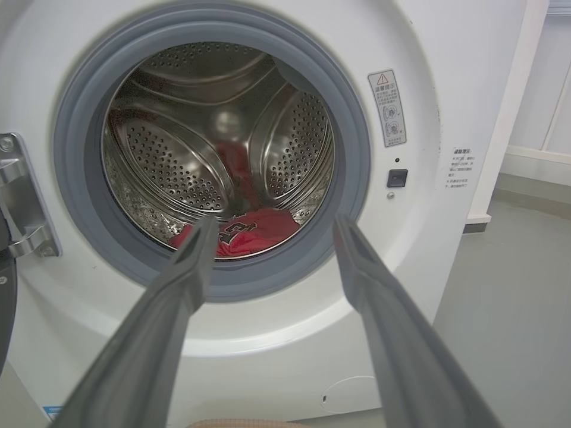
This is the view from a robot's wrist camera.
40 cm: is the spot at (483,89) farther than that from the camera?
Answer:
No.
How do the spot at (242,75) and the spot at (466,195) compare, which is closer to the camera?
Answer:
The spot at (466,195).
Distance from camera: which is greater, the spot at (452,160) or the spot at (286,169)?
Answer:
The spot at (286,169).
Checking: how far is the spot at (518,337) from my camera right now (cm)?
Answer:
72.1 cm.
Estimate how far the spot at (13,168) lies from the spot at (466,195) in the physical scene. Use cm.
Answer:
49.0 cm.
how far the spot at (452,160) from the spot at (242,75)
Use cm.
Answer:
45.8 cm.
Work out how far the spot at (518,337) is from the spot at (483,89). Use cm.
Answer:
71.9 cm.
